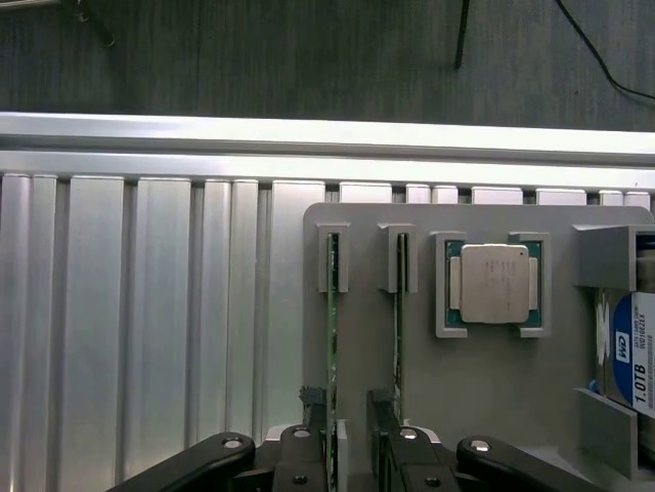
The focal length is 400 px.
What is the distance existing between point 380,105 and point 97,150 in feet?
3.143

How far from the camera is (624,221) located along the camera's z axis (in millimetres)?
238

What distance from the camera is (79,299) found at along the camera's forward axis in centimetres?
23.3

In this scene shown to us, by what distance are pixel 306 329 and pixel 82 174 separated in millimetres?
161

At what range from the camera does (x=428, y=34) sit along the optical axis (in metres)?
1.107

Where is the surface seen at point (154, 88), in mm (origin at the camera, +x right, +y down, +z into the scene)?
(-461, -432, 1067)

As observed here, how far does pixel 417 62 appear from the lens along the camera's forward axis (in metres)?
1.102

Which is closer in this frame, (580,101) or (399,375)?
(399,375)

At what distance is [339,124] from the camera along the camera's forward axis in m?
0.242

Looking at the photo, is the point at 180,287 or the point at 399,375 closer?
the point at 399,375

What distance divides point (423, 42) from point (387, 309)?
109.0cm

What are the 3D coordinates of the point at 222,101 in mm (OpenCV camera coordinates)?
(-278, -397, 1073)

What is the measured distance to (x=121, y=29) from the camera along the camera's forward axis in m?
1.070

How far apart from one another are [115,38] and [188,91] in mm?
246

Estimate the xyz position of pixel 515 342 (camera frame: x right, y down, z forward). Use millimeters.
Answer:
(109, 53, 232)

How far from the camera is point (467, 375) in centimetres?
23.1

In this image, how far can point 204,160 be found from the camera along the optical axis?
238 mm

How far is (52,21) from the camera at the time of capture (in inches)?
41.94

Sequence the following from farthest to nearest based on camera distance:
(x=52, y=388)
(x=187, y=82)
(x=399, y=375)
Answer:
1. (x=187, y=82)
2. (x=52, y=388)
3. (x=399, y=375)

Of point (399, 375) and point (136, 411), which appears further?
point (136, 411)

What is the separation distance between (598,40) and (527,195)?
4.051 feet

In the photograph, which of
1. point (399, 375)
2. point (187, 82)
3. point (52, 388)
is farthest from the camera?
point (187, 82)

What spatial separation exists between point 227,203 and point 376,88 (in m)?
0.970
